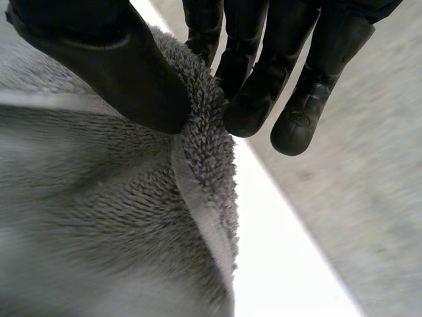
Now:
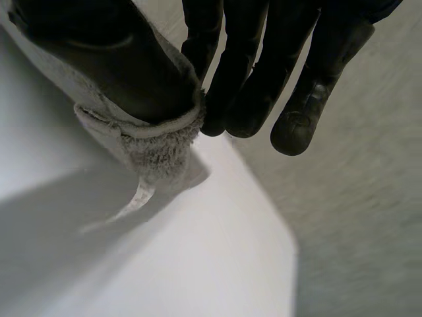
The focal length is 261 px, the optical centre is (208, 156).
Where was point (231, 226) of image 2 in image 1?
out of view
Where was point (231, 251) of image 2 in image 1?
out of view
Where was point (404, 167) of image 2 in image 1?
out of view
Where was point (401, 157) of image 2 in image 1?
out of view
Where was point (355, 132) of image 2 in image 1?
out of view
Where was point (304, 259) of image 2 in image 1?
out of view
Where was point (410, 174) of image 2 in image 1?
out of view
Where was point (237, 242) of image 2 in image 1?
out of view
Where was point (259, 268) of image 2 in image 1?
out of view
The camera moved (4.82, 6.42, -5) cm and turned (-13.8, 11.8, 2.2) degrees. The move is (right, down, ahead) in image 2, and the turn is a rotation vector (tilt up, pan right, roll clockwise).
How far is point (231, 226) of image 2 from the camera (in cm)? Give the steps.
In image 1: out of view, so can't triangulate
Estimated depth ≈ 52.8 cm
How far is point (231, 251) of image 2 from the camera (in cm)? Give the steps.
In image 1: out of view, so can't triangulate
Estimated depth ≈ 49.3 cm
